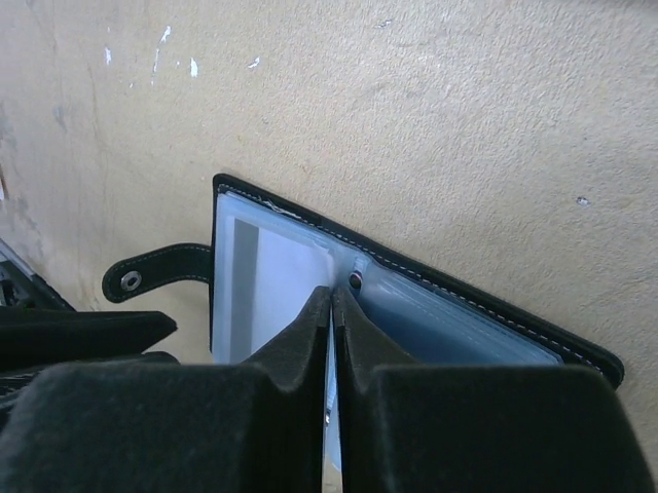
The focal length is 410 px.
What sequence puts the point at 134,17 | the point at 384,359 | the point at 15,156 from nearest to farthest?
the point at 384,359
the point at 134,17
the point at 15,156

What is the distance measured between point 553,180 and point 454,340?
0.054m

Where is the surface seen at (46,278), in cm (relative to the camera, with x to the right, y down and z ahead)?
(-28.3, 2.6, 39.1)

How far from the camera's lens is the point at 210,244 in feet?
0.657

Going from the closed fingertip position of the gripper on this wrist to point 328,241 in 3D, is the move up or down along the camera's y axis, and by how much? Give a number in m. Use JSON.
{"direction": "up", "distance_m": 0.019}

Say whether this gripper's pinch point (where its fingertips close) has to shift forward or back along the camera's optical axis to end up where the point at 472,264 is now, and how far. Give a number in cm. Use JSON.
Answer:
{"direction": "back", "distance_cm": 3.0}

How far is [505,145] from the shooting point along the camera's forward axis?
10.4 centimetres

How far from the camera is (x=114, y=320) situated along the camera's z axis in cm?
16.9

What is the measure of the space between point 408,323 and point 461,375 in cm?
10.0

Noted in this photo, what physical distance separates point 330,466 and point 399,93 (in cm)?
16.8

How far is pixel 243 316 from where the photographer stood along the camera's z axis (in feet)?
0.606

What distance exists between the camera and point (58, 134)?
0.883 feet

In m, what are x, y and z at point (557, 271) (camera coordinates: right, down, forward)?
(0.059, 0.005, 0.106)

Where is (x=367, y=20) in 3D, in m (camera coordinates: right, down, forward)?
(0.009, -0.067, 0.116)

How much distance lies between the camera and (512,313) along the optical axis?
11.4cm

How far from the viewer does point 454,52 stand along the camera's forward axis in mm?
105

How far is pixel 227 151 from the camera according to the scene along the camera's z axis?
0.560 feet

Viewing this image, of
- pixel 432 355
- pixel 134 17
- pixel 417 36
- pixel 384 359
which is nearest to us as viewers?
pixel 384 359

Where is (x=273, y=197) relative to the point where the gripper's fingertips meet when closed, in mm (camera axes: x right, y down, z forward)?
(-23, -37, 10)

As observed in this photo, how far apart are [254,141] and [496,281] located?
0.340 ft

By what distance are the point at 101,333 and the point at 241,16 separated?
0.451ft

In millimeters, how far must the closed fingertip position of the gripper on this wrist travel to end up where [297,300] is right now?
20

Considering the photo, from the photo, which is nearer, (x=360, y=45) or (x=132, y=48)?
(x=360, y=45)

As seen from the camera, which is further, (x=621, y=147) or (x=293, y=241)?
(x=293, y=241)

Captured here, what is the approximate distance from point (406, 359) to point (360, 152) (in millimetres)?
74

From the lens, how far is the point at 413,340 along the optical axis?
133 millimetres

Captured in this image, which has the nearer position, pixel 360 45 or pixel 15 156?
pixel 360 45
